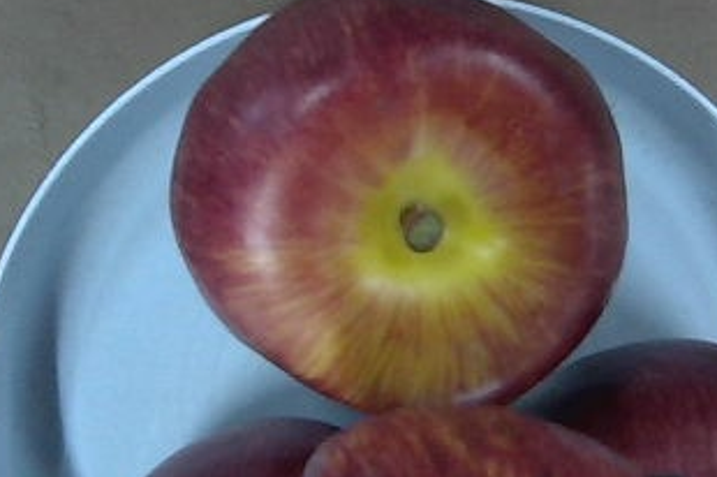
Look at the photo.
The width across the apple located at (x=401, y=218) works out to 74 mm.
